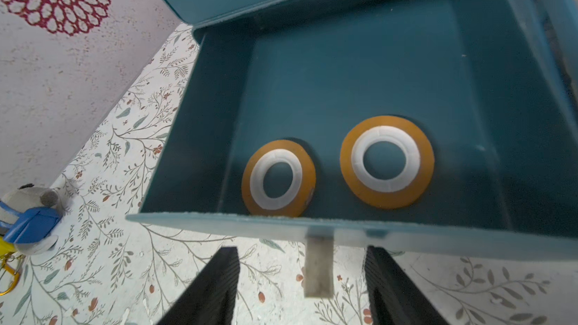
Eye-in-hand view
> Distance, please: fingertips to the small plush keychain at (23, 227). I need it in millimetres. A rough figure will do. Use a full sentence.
From the fingertips, the distance to the small plush keychain at (23, 227) comes to 444 mm.
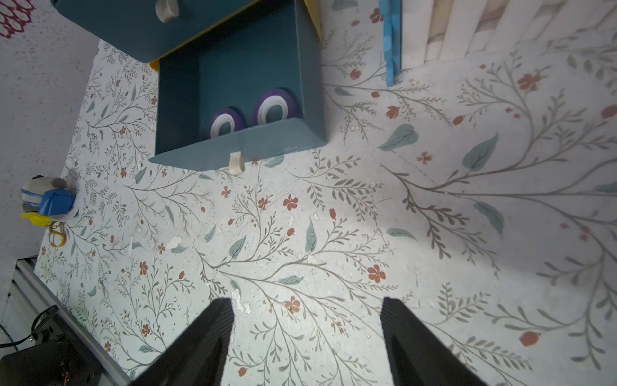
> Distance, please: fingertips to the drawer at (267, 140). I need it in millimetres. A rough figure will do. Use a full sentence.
From the fingertips, the distance to the drawer at (267, 140) comes to 147 mm.
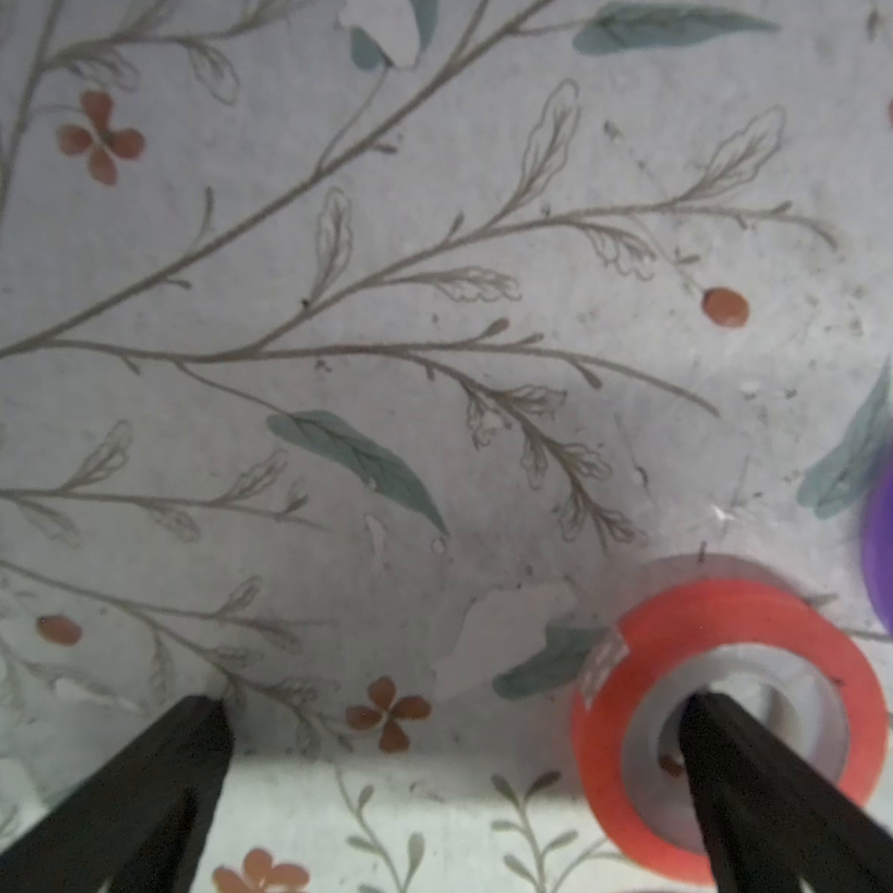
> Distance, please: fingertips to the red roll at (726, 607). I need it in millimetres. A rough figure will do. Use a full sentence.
From the fingertips, the distance to the red roll at (726, 607) comes to 50 mm.
